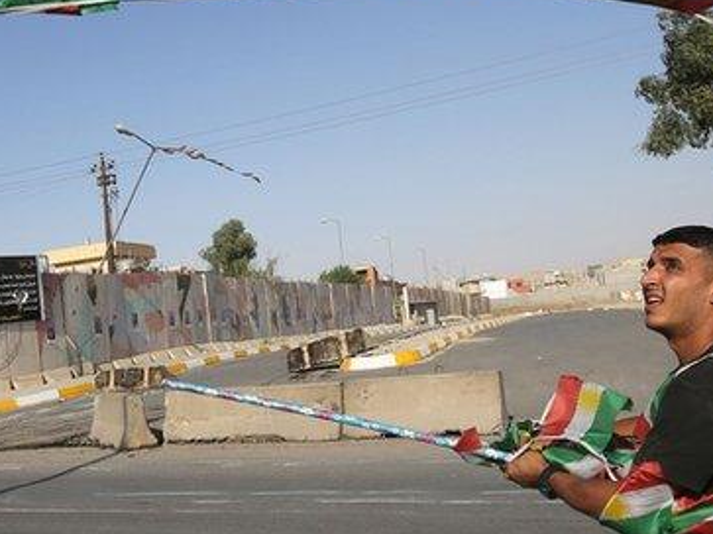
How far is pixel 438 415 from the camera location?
14.8 meters

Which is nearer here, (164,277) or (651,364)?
(651,364)

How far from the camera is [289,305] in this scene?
180ft

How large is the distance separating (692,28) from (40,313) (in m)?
23.1

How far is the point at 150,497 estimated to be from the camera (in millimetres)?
11112

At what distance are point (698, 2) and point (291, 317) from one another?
49.8m

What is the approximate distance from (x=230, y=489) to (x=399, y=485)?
1833 mm

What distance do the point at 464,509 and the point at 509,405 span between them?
28.2ft

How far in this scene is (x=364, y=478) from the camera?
1175cm

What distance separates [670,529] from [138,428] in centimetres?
1428

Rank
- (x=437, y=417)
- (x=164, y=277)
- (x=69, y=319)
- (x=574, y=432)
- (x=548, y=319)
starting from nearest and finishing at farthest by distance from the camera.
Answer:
1. (x=574, y=432)
2. (x=437, y=417)
3. (x=69, y=319)
4. (x=164, y=277)
5. (x=548, y=319)

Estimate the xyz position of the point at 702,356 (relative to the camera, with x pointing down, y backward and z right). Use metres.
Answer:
(0.24, -2.89, 0.88)

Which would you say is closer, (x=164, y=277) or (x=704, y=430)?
(x=704, y=430)

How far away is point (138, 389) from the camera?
1531 centimetres

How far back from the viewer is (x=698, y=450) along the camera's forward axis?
2.70 meters

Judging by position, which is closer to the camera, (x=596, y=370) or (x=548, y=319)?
(x=596, y=370)

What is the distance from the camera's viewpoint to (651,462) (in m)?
2.74

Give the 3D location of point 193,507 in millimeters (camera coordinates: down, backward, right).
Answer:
(2344, -10254, -1591)

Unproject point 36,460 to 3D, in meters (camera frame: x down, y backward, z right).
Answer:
(2.91, -15.59, -4.81)

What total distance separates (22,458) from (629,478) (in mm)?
14676

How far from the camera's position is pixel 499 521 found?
8.59 m

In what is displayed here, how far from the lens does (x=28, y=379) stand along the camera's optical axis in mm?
30396

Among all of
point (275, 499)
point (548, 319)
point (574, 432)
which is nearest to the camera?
point (574, 432)
